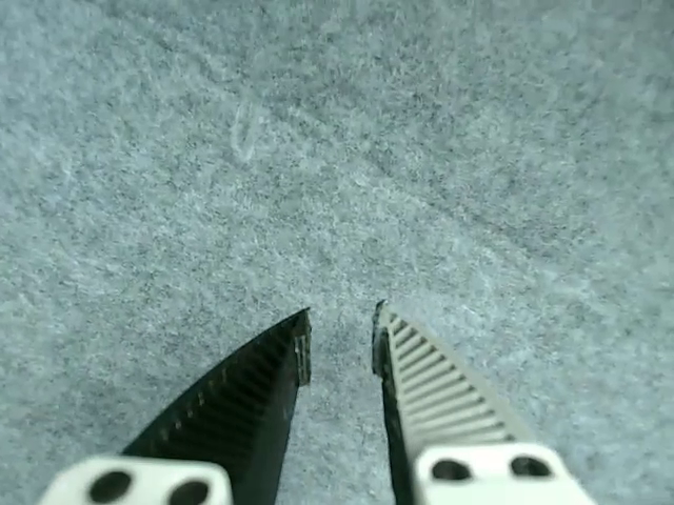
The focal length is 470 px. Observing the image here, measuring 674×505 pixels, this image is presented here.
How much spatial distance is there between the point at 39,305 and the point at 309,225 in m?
0.104

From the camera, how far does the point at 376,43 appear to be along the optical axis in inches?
5.59

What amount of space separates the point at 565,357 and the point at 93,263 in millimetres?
171

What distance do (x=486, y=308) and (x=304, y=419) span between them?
0.264 feet

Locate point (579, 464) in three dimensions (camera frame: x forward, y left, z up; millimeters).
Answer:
(186, -95, -83)

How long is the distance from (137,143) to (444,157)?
9.9 centimetres

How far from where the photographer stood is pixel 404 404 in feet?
0.309

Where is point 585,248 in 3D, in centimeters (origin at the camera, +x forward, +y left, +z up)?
(15.9, -8.3, 0.1)

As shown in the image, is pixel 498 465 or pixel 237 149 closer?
pixel 498 465

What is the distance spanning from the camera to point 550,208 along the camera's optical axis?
15.6 cm

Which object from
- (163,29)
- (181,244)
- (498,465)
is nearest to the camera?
(498,465)

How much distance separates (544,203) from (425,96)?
52mm

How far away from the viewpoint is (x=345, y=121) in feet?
0.490

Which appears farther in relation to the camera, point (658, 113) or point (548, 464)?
point (658, 113)

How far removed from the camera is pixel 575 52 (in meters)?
0.141

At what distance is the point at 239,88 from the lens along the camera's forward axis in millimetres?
147

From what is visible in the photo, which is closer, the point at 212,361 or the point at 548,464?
the point at 548,464

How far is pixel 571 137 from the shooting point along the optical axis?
5.85 inches

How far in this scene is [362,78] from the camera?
5.71 inches

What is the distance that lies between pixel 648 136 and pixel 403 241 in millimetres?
82

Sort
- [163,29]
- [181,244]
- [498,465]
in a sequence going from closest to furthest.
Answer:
[498,465], [163,29], [181,244]

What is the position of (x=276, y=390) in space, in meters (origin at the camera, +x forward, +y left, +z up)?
(0.103, 0.013, -0.030)

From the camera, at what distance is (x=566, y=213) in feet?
0.512
